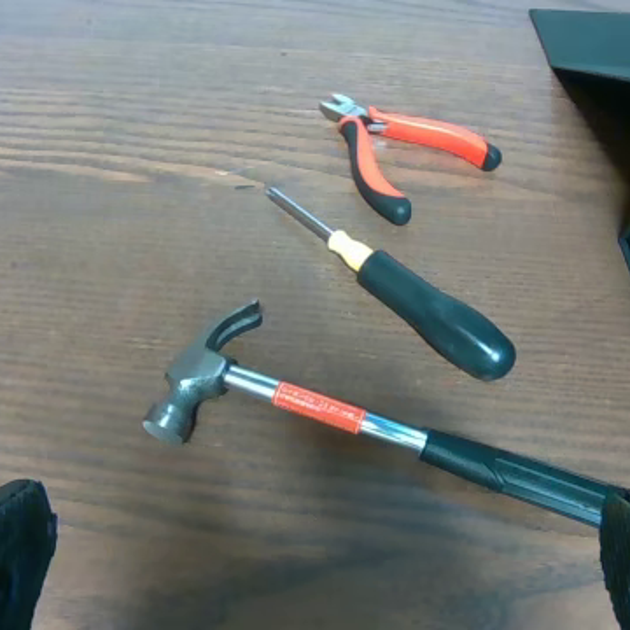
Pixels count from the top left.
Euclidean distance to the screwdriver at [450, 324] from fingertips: 148 mm
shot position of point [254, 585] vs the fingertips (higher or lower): lower
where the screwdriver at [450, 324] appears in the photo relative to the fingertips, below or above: above
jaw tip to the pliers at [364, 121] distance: 270 mm
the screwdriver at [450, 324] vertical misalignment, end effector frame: down by 32 mm
